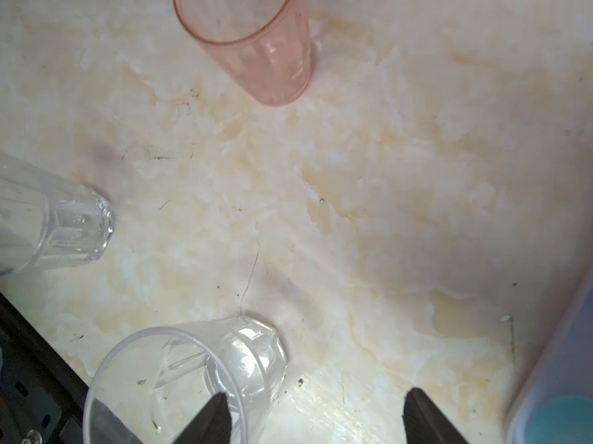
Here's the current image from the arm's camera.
What lateral offset do the fingertips have to make up to be aligned with the pale-purple plastic tray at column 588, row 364 in inches? Number only. Use signs: + is right. 6.5
What forward distance along the gripper's axis separates the fingertips from the pale-purple plastic tray in inches? Number only. 2.3
